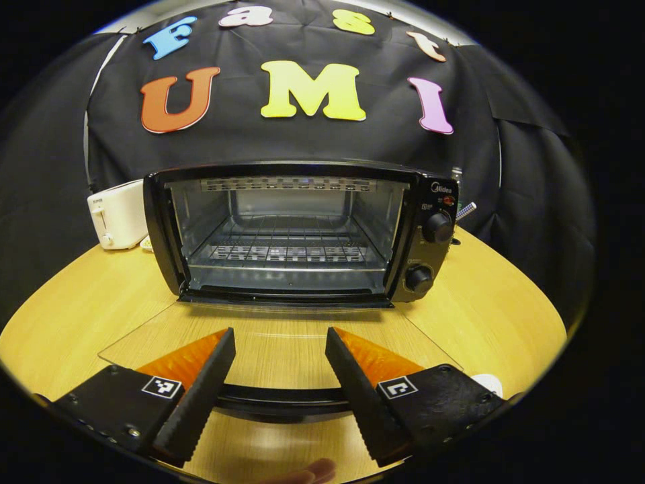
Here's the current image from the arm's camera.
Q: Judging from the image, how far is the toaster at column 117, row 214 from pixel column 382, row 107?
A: approximately 82.7 centimetres
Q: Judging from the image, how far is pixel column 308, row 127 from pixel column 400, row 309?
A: approximately 59.7 centimetres
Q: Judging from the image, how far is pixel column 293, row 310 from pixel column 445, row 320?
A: approximately 20.9 centimetres
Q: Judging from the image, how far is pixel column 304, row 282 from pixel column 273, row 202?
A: approximately 24.8 centimetres
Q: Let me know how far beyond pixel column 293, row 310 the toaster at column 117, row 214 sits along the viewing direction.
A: approximately 4.2 centimetres
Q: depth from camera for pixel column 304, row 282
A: approximately 26.2 centimetres
